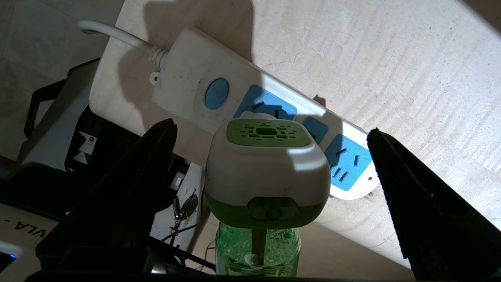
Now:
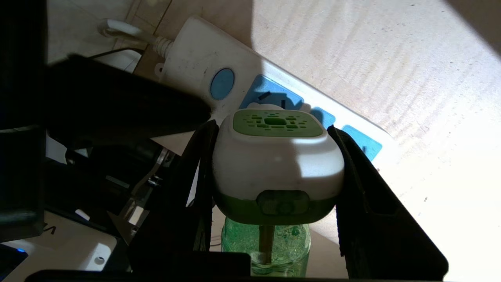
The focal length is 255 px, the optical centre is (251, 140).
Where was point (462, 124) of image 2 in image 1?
[448, 94]
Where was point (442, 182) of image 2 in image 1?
[433, 157]
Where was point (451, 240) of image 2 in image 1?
hidden
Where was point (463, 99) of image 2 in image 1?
[447, 66]
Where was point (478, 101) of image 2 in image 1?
[462, 67]
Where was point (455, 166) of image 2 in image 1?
[444, 139]
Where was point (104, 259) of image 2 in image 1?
hidden
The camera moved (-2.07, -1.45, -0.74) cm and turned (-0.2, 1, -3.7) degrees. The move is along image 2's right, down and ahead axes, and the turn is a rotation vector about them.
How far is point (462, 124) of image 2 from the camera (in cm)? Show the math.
Same point in image 1: (448, 94)
Lens distortion: small
Without the rotation = (448, 94) rotated by (0.2, -1, 3.7) degrees = (444, 106)
Disparity in x = 444 - 462 = -18 px
Pixels from centre = 444 - 251 = 193 px
Depth = (focal length · move right - pixels from centre · move ahead) / disparity = (255 · (-2.07) - 193 · (-0.74)) / (-18) = (-527.85 - (-142.82)) / (-18) = -385.03 / (-18) = 21.4 cm
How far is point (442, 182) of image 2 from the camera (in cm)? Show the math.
Same point in image 1: (433, 157)
Lens distortion: small
Without the rotation = (433, 157) rotated by (0.2, -1, 3.7) degrees = (425, 167)
Disparity in x = 425 - 442 = -17 px
Pixels from centre = 425 - 251 = 174 px
Depth = (focal length · move right - pixels from centre · move ahead) / disparity = (255 · (-2.07) - 174 · (-0.74)) / (-17) = (-527.85 - (-128.76)) / (-17) = -399.09 / (-17) = 23.5 cm
